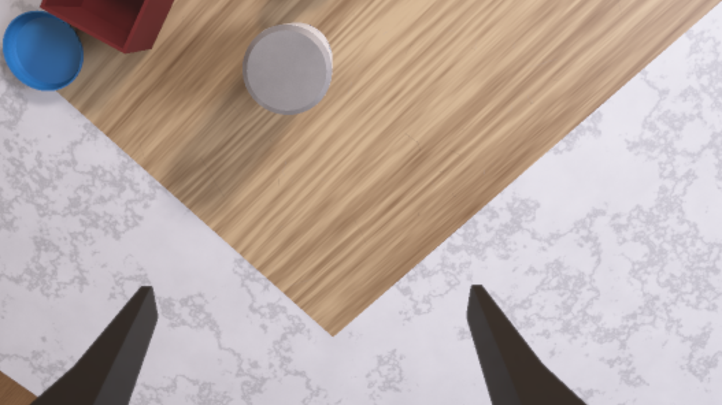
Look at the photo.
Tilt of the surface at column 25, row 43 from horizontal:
0°
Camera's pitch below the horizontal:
70°
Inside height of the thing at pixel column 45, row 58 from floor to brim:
1.2 cm
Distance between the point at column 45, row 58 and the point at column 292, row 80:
26.9 cm
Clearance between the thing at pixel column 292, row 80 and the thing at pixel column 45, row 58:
16.4 cm
